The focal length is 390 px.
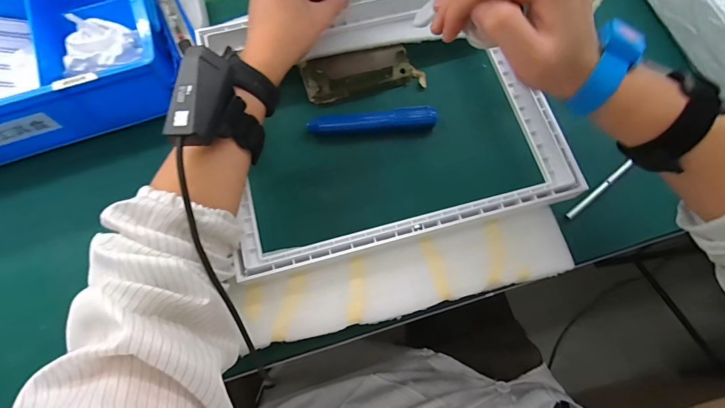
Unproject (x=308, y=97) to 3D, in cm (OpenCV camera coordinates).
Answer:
(-6.3, -12.4, 44.9)

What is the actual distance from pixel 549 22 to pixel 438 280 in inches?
8.85

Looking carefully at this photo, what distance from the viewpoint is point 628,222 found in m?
0.52

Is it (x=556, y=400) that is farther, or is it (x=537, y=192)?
(x=556, y=400)

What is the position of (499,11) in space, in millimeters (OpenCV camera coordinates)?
(81, -114, 227)

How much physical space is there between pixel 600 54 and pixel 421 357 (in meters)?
0.46

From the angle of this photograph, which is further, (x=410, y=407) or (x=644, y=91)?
(x=410, y=407)

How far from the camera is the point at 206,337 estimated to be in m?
0.28

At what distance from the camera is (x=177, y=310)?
26.5cm

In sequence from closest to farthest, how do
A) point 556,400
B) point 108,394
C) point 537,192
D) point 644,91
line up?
point 108,394, point 644,91, point 537,192, point 556,400

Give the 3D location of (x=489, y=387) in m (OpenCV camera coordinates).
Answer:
(0.172, 0.248, 0.522)

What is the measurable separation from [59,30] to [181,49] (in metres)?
0.14

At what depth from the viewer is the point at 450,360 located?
1.847 feet

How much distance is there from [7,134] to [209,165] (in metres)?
0.26

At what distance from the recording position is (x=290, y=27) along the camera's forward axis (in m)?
0.35

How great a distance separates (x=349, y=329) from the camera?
1.155ft

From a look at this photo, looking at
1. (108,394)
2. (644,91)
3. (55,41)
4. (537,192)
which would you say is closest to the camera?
(108,394)

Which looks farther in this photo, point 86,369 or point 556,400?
point 556,400

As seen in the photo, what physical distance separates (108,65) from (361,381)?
19.76 inches

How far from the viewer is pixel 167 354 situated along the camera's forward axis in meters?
0.23

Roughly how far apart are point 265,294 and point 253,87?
0.18m

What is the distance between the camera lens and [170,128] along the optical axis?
10.71 inches

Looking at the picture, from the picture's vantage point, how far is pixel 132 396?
0.713 ft
